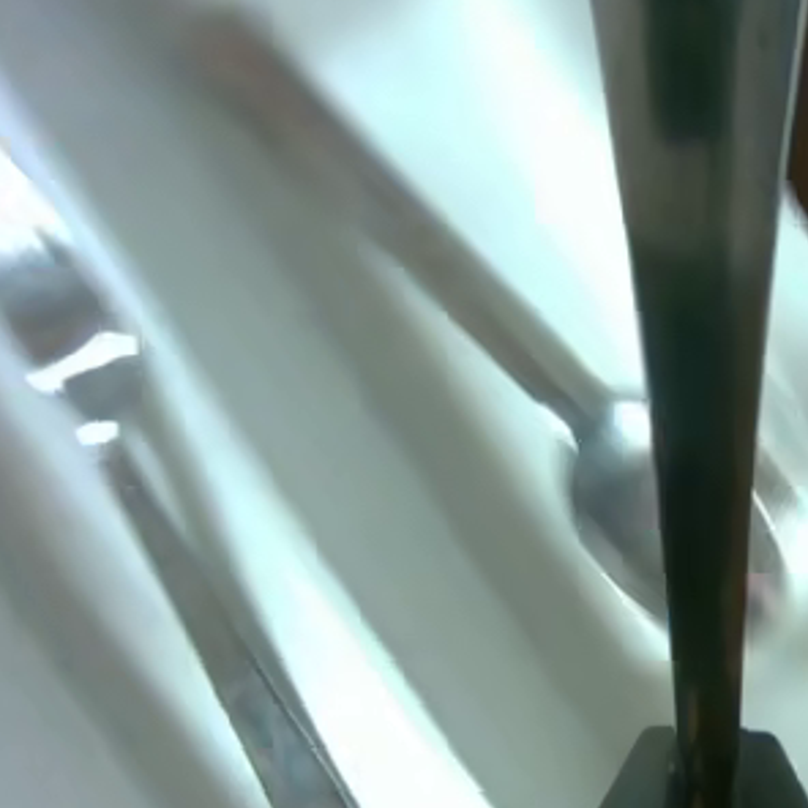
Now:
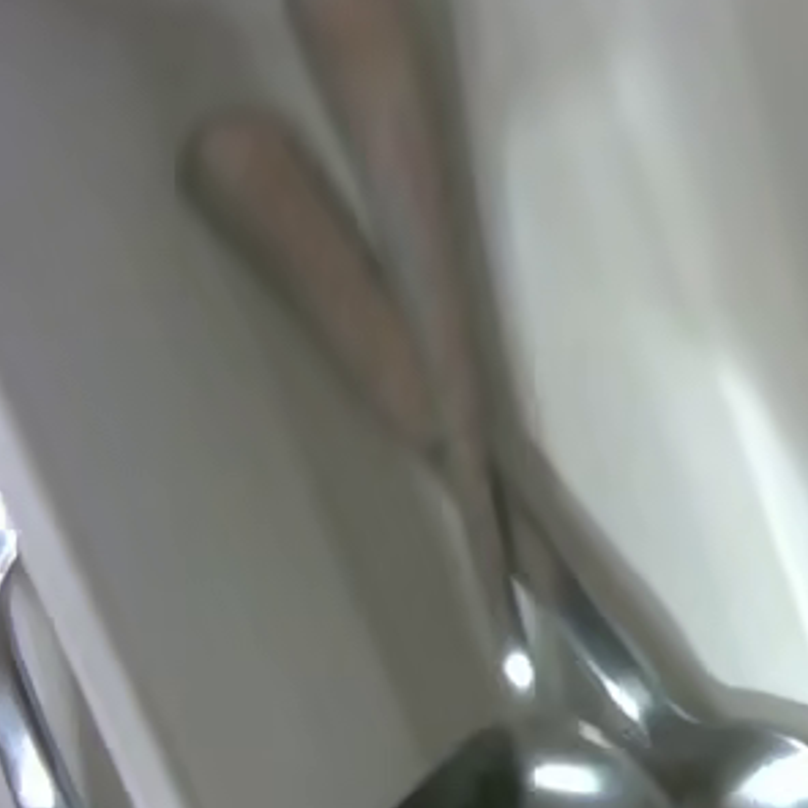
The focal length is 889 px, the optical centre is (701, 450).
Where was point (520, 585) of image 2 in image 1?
[471, 350]
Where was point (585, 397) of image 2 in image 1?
[490, 211]
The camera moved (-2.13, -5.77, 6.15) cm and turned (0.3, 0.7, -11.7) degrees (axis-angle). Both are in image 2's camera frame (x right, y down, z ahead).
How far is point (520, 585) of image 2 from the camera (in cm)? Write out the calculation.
Same point in image 1: (471, 350)
Lens distortion: small
Corrected for the turn = (471, 350) rotated by (-0.3, -0.7, 11.7) degrees = (484, 309)
Parallax in y = 309 - 585 = -276 px
Pixels from centre = 309 - 450 = -141 px
Depth = (focal length * move down - pixels from centre * move ahead) / parallax = (889 * (-5.77) - (-141) * 6.15) / (-276) = (-5129.53 - (-867.15)) / (-276) = -4262.38 / (-276) = 15.4 cm
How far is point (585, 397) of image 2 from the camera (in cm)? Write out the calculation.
Same point in image 1: (490, 211)
Lens distortion: small
Corrected for the turn = (490, 211) rotated by (-0.3, -0.7, 11.7) degrees = (531, 176)
Parallax in y = 176 - 397 = -221 px
Pixels from centre = 176 - 450 = -274 px
Depth = (focal length * move down - pixels from centre * move ahead) / parallax = (889 * (-5.77) - (-274) * 6.15) / (-221) = (-5129.53 - (-1685.1)) / (-221) = -3444.43 / (-221) = 15.6 cm
